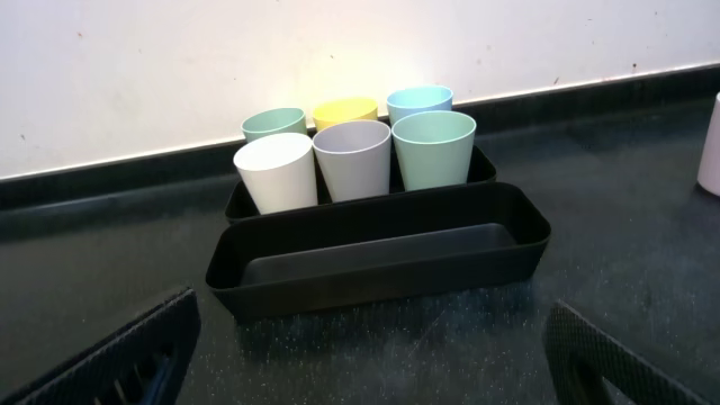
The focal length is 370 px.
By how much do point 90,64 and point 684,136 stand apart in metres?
0.877

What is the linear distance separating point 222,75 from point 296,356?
0.453 meters

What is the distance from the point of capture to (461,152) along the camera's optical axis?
38.5 cm

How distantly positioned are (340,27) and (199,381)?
49.1 cm

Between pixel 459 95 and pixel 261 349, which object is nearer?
pixel 261 349

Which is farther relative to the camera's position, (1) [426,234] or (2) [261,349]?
(1) [426,234]

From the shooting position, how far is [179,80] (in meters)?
0.567

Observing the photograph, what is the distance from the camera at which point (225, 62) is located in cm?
55.9

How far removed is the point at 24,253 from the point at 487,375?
592 millimetres

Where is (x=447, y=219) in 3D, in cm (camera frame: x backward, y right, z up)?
(-39.3, 10.1, -1.8)

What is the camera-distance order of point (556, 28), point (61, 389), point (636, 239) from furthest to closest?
point (556, 28)
point (636, 239)
point (61, 389)

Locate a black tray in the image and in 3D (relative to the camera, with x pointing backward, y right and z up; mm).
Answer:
[336,276], at (-307, -14, -61)

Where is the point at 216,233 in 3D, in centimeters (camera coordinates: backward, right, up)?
(-46.7, -17.6, -3.8)

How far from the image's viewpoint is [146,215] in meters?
0.532

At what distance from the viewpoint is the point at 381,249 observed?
1.276ft

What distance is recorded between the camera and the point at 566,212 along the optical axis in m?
0.404

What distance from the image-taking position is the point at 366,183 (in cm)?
39.6

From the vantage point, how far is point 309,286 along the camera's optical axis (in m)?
0.310
